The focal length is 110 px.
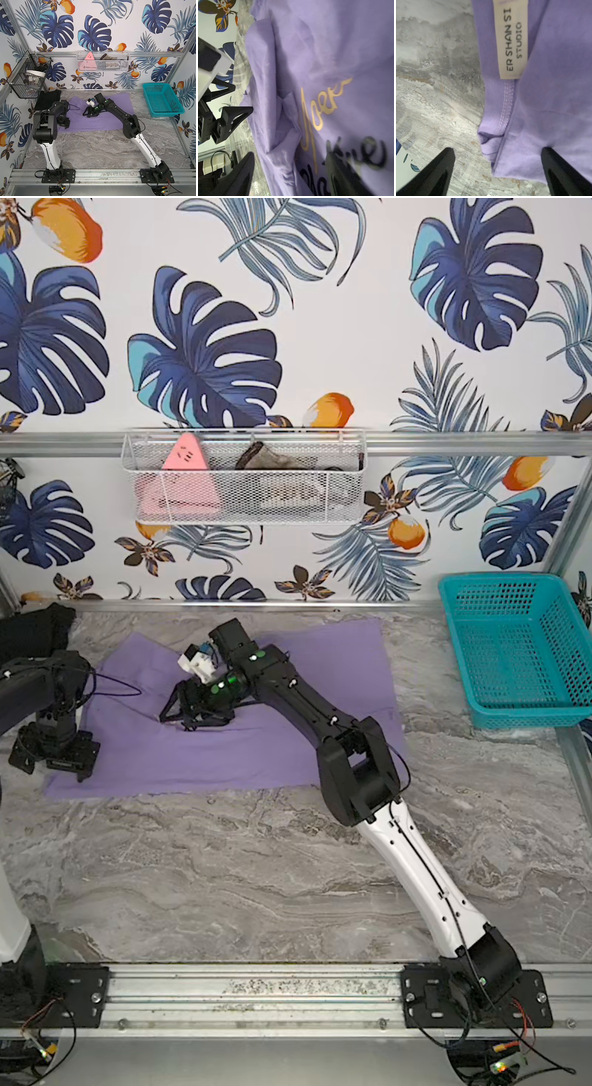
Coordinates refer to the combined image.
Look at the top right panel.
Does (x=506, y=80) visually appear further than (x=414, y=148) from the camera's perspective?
No

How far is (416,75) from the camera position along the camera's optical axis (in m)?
0.103

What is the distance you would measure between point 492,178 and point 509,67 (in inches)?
6.23

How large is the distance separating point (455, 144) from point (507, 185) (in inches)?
3.61

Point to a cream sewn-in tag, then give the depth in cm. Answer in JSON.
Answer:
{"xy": [510, 38], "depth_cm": 6.3}

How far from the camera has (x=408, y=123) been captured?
16.1 centimetres

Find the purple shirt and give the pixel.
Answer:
(581, 85)

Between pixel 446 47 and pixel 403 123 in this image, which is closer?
pixel 446 47

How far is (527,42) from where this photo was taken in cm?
6.1

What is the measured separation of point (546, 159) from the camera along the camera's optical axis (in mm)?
87

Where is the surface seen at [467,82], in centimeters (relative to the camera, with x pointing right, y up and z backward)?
(-2.1, 1.2, -8.8)

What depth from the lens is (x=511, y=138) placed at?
0.101m

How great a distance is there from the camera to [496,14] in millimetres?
58

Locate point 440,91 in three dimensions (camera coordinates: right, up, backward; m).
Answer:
(-0.050, 0.006, -0.104)

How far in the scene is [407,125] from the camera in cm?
16.4

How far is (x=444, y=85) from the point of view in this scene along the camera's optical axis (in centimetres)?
9.8

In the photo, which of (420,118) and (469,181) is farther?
(469,181)

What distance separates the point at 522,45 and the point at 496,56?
1.8 centimetres

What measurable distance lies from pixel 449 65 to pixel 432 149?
0.151m
